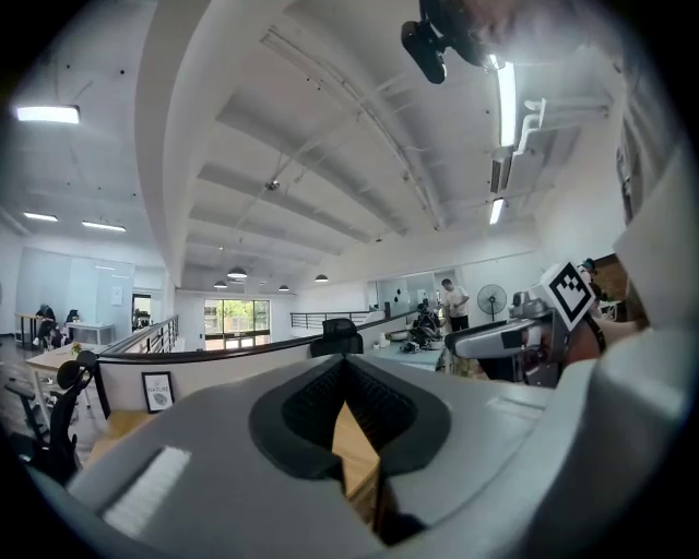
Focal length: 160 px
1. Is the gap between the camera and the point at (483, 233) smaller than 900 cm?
Yes.
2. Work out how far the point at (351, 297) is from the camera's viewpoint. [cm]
~623.1 cm.
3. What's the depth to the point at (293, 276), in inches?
~267.7 in.
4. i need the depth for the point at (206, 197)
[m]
~2.938 m.
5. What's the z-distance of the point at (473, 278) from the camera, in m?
~4.716 m.
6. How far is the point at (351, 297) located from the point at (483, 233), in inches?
~203.5 in.
